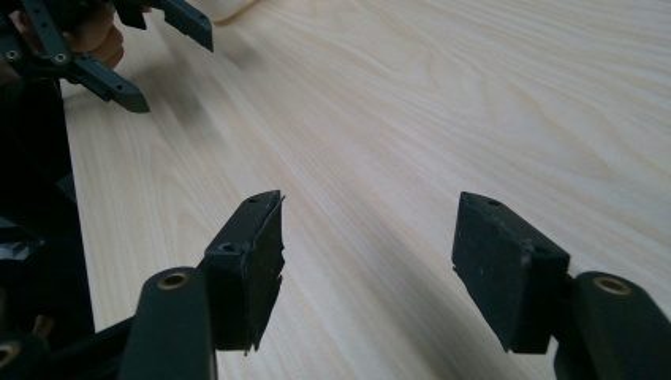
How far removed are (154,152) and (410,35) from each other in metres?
0.204

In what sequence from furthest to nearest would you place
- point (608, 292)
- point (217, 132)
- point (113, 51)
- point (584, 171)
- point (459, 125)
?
point (113, 51)
point (217, 132)
point (459, 125)
point (584, 171)
point (608, 292)

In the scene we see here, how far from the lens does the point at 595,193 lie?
0.139 meters

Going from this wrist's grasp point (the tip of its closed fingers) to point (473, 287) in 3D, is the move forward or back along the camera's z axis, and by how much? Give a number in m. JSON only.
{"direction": "back", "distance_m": 0.023}

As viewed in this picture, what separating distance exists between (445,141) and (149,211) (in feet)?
0.621

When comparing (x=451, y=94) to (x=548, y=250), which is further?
(x=451, y=94)

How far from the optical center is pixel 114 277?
0.205 m

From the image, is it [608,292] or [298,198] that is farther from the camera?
[298,198]

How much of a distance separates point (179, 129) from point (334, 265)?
178 millimetres

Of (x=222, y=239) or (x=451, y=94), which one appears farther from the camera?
(x=451, y=94)

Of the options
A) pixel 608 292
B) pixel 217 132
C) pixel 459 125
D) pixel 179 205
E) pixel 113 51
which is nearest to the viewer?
pixel 608 292

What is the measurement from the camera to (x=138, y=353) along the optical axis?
4.9cm

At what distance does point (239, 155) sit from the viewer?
0.225 m

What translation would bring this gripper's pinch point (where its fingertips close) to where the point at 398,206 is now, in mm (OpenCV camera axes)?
(21, 2, 53)

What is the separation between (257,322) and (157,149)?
8.94 inches

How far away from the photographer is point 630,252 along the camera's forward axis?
124 mm

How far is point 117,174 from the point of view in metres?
0.260

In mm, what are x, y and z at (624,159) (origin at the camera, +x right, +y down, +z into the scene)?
(121, -13, 142)

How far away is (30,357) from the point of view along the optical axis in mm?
53

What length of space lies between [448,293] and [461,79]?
0.399 ft

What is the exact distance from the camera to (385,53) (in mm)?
230

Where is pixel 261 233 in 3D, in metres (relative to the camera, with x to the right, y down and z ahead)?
(-0.017, 0.010, 0.079)

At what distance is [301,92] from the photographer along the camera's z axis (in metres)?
0.237

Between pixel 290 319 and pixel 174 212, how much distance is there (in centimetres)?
11.1

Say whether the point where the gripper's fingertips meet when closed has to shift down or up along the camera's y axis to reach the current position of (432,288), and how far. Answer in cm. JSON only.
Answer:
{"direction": "down", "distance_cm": 3.4}

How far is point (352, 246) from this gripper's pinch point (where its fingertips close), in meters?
0.055

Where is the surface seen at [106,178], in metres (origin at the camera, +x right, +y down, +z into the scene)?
(-0.175, -0.009, 0.262)
